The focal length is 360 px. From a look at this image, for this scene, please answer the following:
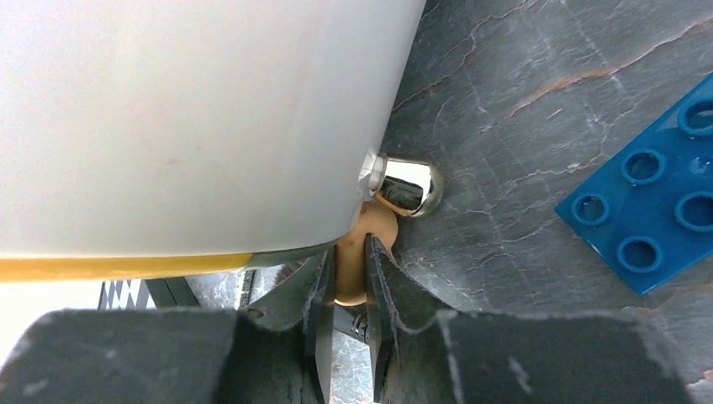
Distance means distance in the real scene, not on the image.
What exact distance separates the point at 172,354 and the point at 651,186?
4.44 inches

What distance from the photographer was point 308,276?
0.099m

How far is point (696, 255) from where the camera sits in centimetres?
8.6

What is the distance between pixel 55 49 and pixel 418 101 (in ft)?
0.471

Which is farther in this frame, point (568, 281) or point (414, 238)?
point (414, 238)

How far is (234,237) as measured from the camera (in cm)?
6.6

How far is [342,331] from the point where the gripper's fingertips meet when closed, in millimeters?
63

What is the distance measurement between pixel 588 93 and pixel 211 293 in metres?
0.308

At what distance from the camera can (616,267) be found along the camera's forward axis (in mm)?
97

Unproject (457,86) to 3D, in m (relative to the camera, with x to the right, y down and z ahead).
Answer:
(0.043, -0.049, 0.152)

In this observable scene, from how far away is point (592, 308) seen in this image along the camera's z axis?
0.109 m

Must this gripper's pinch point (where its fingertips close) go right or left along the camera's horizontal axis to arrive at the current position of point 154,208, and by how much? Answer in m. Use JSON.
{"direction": "left", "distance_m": 0.028}

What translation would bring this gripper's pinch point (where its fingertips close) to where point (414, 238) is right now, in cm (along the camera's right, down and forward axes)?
(2.8, -0.1, 1.1)

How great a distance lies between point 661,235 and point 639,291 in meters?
0.015

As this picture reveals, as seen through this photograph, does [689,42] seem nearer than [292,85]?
No

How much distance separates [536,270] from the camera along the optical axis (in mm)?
122

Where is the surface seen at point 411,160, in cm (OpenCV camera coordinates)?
(2.2, -1.7, 14.2)

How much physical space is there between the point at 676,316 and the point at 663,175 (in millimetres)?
37

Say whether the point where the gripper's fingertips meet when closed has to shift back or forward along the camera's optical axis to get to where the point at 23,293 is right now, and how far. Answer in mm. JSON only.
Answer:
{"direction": "forward", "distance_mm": 490}

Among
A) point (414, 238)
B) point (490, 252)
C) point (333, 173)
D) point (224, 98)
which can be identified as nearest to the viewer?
point (224, 98)

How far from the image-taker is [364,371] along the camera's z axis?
0.175 metres

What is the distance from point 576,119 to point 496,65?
39 mm

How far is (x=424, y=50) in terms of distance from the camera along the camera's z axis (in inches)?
6.59

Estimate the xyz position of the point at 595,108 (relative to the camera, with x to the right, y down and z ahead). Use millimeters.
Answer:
(76, -30, 114)

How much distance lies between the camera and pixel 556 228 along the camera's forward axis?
0.119 metres

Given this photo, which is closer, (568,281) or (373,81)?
(373,81)

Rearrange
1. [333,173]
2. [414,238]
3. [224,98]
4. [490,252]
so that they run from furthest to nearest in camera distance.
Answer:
[414,238] → [490,252] → [333,173] → [224,98]
